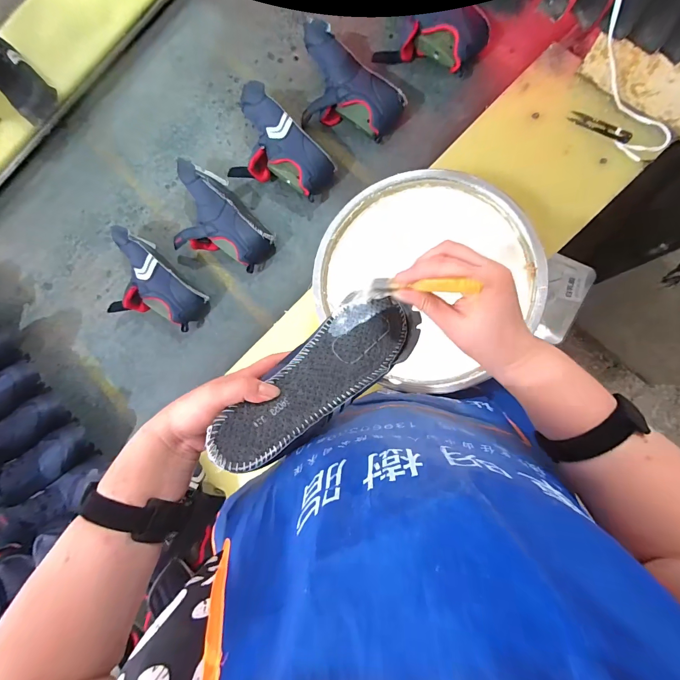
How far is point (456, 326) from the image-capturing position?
0.299 m

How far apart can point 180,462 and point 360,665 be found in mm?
254

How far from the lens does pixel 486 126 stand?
1.998 feet

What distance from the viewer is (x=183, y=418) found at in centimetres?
30.9

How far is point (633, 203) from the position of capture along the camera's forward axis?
1129 millimetres

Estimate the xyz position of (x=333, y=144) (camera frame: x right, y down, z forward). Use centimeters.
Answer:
(-1.3, -41.2, 69.7)

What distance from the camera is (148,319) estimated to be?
740 millimetres

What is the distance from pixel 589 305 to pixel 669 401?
42.2 centimetres

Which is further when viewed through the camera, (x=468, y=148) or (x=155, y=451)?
(x=468, y=148)

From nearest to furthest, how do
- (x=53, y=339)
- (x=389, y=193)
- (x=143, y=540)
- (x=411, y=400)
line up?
(x=143, y=540) < (x=411, y=400) < (x=389, y=193) < (x=53, y=339)

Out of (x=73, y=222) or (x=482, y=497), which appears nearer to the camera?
(x=482, y=497)

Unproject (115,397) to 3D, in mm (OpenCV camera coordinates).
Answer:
(-492, 128, 729)

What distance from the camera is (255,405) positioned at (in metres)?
0.314

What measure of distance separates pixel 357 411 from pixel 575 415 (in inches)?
8.06

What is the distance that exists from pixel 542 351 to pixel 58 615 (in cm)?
43.1

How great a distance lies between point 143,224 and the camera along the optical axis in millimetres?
753

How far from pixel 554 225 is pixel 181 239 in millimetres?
713

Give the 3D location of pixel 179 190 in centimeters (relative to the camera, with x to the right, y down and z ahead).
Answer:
(-35.7, -33.3, 73.9)

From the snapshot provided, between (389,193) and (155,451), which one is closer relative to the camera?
(155,451)

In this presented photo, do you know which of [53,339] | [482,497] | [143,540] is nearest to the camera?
[482,497]

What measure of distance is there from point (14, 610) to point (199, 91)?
0.930 metres

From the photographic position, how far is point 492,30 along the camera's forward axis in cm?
66.5

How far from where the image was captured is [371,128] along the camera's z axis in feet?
2.152
